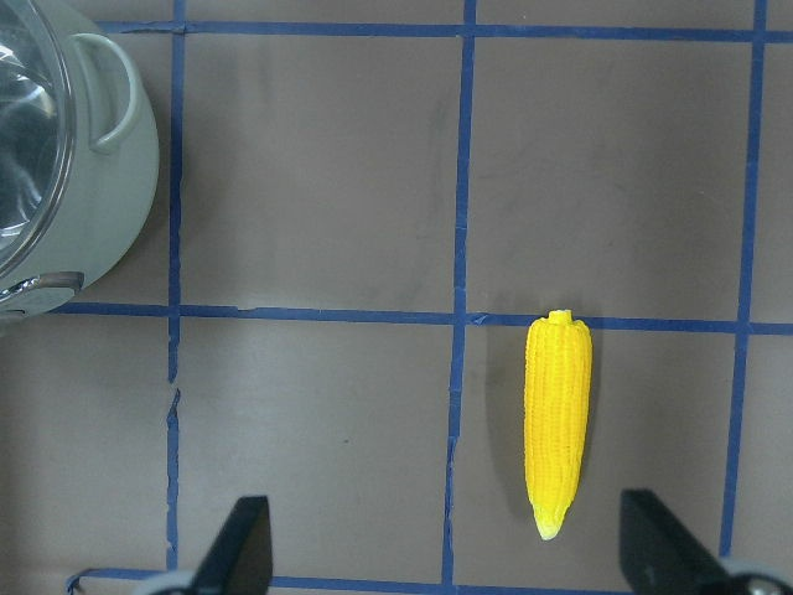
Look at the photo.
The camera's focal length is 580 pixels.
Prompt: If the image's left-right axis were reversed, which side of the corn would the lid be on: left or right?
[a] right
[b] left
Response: [a]

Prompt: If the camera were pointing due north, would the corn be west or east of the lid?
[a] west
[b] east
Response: [b]

